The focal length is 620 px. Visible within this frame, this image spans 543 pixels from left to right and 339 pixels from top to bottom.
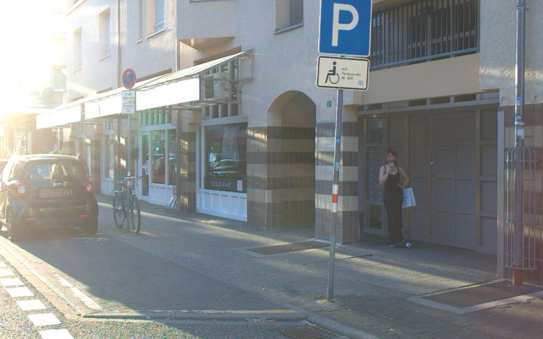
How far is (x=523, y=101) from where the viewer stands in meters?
7.48

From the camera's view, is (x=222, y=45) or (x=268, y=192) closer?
(x=268, y=192)

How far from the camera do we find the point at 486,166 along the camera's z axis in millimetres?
9890

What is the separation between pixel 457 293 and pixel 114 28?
1728 cm

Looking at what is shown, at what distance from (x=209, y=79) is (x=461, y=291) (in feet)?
27.7

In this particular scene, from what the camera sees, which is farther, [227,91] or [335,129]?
[227,91]

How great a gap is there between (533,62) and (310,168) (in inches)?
260

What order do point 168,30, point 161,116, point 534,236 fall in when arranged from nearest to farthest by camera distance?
1. point 534,236
2. point 168,30
3. point 161,116

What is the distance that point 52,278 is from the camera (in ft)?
27.4

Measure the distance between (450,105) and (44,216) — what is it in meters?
7.51

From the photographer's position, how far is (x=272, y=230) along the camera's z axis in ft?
42.0

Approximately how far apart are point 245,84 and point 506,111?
6.76 metres

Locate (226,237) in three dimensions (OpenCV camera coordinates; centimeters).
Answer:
(-87, 124, 1197)

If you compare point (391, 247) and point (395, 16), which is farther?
point (395, 16)

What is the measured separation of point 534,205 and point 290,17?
6980mm

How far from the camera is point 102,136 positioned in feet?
78.1

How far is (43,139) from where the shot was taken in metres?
40.4

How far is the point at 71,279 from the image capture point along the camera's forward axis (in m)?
8.25

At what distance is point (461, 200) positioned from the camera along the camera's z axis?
408 inches

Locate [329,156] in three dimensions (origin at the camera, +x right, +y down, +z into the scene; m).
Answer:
(1.02, -0.23, 11.02)

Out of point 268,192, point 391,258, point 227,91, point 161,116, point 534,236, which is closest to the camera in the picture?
point 534,236

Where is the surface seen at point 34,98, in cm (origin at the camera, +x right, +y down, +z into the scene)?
(-1380, -397, 3594)

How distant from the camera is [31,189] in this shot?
37.7 feet
